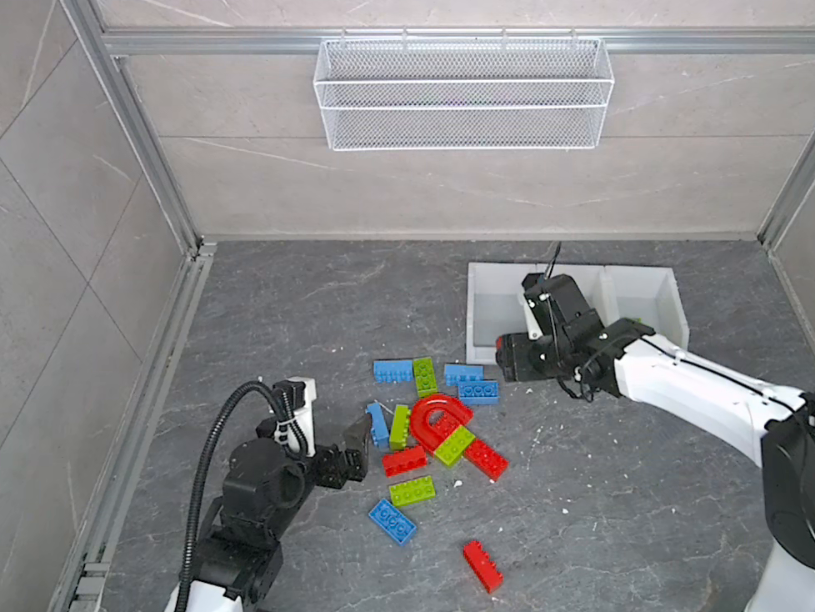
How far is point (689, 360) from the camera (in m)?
0.60
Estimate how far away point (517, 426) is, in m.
0.97
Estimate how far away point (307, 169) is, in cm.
114.2
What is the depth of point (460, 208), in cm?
120.9
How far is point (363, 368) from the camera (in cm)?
104.1
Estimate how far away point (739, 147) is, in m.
1.11
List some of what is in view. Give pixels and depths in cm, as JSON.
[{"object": "red lego", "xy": [492, 463], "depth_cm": 91.5}, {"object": "green lego", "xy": [426, 485], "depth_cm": 89.9}, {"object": "green lego", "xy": [424, 368], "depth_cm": 101.7}, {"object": "green lego left upright", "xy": [400, 429], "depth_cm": 93.8}, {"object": "red lego", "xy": [409, 458], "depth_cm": 91.9}, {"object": "red arch lego piece", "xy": [433, 419], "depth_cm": 97.3}]
